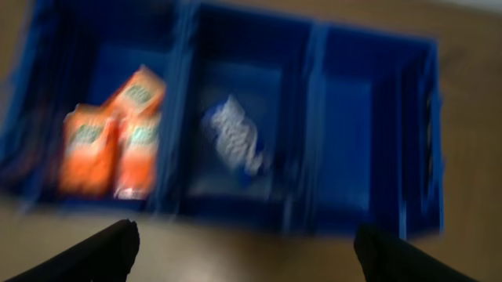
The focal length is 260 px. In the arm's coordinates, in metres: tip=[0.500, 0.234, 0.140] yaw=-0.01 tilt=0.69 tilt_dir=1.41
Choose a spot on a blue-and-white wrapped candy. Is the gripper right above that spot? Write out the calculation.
Blue-and-white wrapped candy: pixel (235, 141)
Going straight down, the gripper lands at: (231, 204)
Error right in the picture ≈ 0.000 m
Error up in the picture ≈ 0.056 m
Picture right, in the arm's axes = (cos(yaw), sin(yaw)) = (cos(-0.01), sin(-0.01)) = (1.000, -0.010)
Picture up, in the arm's axes = (-sin(yaw), cos(yaw)) = (0.010, 1.000)
Move = error right × picture right + error up × picture up = 0.000 × (1.000, -0.010) + 0.056 × (0.010, 1.000) = (0.001, 0.056) m
Goal = tip + move = (0.500, 0.234) + (0.001, 0.056) = (0.501, 0.290) m
Length of the move = √(0.001² + 0.056²) = 0.056 m
Lined up (within 0.02 m)? 0.056 ≥ 0.02, so no
